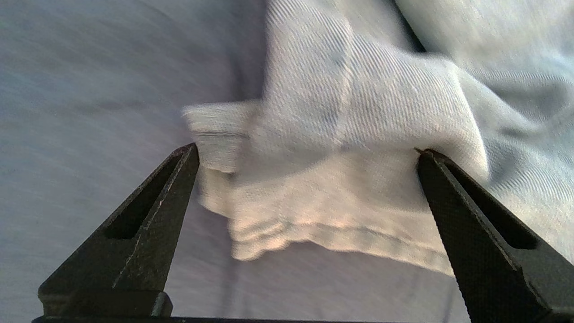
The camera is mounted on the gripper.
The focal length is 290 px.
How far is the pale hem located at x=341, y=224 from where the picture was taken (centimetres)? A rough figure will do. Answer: about 16 cm
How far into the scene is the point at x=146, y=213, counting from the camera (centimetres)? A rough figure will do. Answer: about 9 cm
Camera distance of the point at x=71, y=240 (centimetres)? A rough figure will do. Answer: about 13 cm
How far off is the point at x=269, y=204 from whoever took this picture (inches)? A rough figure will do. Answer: about 6 in
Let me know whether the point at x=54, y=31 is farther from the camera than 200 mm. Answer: no
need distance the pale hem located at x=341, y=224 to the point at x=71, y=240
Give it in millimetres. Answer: about 128 mm
